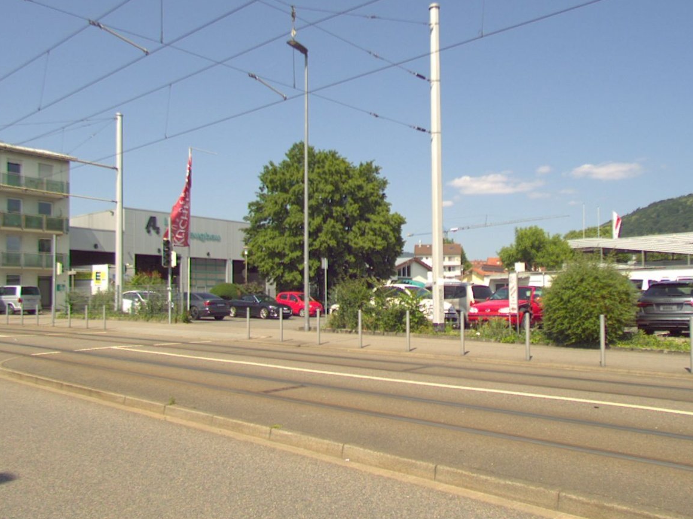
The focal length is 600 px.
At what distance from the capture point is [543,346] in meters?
14.2

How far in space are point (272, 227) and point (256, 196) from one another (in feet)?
9.36

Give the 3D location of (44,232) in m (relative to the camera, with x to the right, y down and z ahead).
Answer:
(-22.55, -1.98, 45.29)

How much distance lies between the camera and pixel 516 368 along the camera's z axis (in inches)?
415

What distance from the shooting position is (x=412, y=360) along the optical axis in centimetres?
1245

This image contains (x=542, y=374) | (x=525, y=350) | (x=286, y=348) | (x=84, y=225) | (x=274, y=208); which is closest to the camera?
(x=542, y=374)

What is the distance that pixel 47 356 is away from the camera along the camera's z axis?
13.4m

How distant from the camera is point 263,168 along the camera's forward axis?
44491mm

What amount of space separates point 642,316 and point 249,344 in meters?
10.2

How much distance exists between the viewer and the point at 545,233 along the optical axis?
243 ft

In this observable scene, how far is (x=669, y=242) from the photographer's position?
71.2 m

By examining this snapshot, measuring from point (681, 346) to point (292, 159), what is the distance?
3546 centimetres

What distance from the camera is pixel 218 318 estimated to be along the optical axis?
3122cm

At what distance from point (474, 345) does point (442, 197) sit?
4.51 m

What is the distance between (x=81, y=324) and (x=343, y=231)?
739 inches

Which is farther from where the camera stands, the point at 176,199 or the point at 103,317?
the point at 103,317

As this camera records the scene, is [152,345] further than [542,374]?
Yes

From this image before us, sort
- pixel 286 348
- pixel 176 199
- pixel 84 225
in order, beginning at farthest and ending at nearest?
pixel 84 225
pixel 176 199
pixel 286 348

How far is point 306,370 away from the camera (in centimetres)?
1026

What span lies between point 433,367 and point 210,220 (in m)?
50.6

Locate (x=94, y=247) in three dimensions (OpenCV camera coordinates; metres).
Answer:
(-20.74, -0.92, 49.79)

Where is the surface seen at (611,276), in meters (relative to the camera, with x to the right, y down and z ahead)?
(5.97, 0.37, 13.24)

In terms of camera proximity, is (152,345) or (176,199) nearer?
(152,345)
